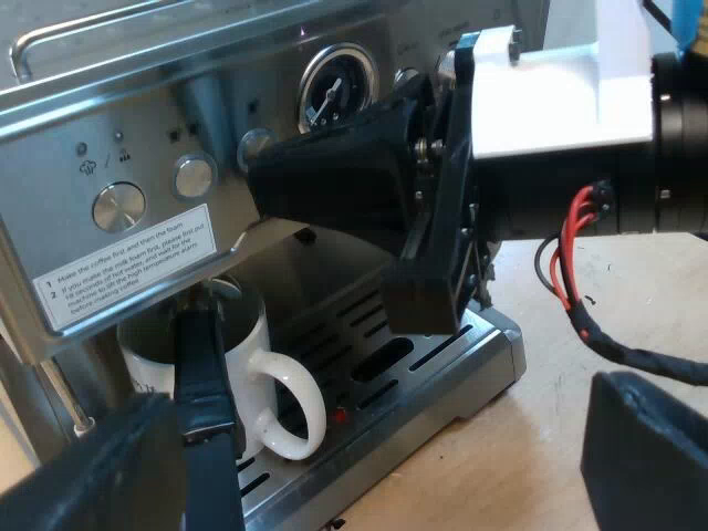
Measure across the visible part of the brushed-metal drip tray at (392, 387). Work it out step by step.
True span ≈ 13.0 cm
Opposite edges: (300, 318), (404, 458)
Apparent span = √((404 - 300)² + (458 - 318)²) = 174 px
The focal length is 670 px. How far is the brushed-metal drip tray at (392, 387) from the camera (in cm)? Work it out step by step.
Depth = focal length × true span / apparent span = 670 × 13.0 / 174 = 50.1 cm
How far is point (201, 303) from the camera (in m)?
0.309
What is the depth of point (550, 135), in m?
0.196
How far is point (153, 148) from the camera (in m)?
0.237
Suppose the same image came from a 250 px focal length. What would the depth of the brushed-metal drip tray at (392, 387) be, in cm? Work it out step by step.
Depth = focal length × true span / apparent span = 250 × 13.0 / 174 = 18.7 cm
